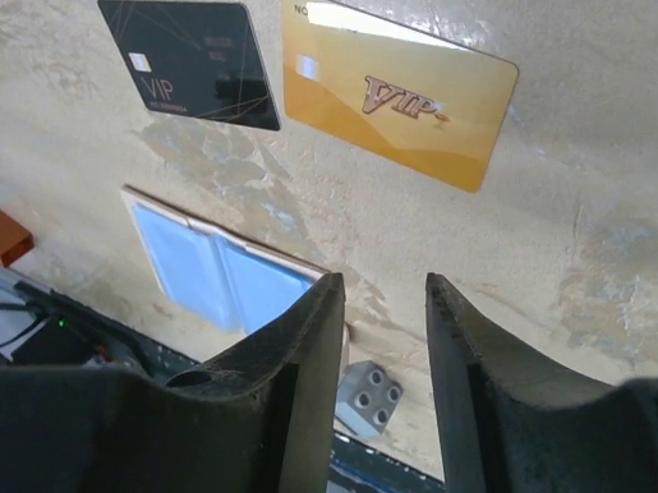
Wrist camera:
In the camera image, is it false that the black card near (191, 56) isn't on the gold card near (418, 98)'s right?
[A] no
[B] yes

[A] no

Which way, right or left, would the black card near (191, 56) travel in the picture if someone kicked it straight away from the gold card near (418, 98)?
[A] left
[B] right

[A] left

